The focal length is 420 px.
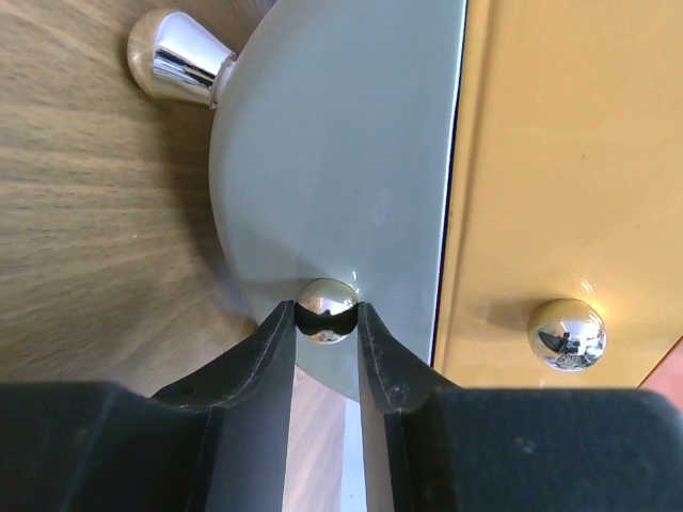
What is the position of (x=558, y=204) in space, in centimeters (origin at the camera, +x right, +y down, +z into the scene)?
(5.7, -1.5, 11.0)

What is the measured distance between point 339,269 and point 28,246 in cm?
8.5

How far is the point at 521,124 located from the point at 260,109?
0.213ft

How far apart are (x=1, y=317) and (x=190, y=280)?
7.4cm

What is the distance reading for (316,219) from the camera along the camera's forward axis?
12.8cm

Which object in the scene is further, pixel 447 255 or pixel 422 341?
pixel 422 341

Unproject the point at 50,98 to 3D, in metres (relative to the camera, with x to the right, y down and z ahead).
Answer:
(-0.070, -0.039, 0.099)

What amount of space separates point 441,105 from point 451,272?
54 mm

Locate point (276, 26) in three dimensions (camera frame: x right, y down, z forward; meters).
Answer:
(-0.016, -0.055, 0.097)

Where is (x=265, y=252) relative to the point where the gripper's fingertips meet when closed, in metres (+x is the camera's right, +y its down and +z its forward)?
(-0.020, -0.022, -0.008)

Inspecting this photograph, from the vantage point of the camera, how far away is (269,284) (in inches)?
5.97

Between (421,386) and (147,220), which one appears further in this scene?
(147,220)

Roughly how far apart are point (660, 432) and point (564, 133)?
8.3cm

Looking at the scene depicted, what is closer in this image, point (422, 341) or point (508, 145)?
point (508, 145)

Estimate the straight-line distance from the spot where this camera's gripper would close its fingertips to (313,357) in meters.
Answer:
0.031

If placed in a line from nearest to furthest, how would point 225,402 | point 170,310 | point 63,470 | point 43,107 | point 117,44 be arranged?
point 63,470
point 225,402
point 43,107
point 117,44
point 170,310

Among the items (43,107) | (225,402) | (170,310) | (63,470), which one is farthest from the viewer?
(170,310)

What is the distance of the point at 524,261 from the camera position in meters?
0.124

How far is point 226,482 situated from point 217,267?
0.427 ft

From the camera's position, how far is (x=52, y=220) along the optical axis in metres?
0.102

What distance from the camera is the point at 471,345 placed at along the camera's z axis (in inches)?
6.04

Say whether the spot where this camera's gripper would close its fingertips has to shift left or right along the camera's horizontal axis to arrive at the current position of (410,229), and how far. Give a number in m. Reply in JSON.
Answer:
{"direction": "right", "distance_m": 0.026}

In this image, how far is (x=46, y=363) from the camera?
10.4 cm

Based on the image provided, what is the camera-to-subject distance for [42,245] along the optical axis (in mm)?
100

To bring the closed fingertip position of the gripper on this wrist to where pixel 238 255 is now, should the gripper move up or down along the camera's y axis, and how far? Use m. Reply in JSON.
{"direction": "up", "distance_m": 0.021}

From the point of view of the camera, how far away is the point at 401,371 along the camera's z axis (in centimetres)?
8.6

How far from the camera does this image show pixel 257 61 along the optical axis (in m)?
0.102
